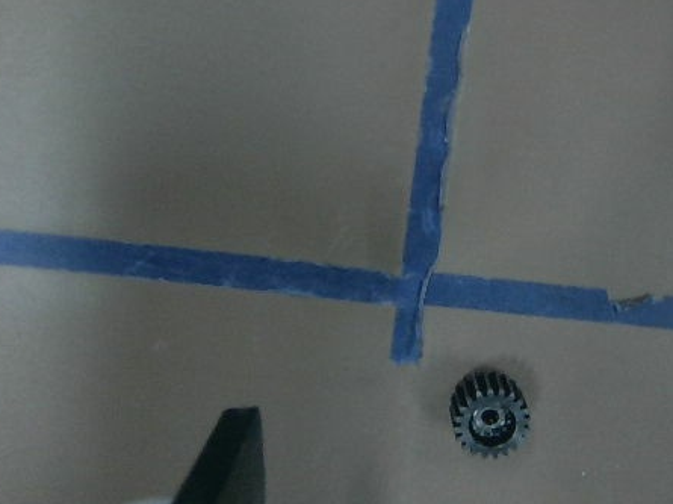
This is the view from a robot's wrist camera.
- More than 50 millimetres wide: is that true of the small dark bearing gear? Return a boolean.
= False
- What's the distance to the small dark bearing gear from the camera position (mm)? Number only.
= 201
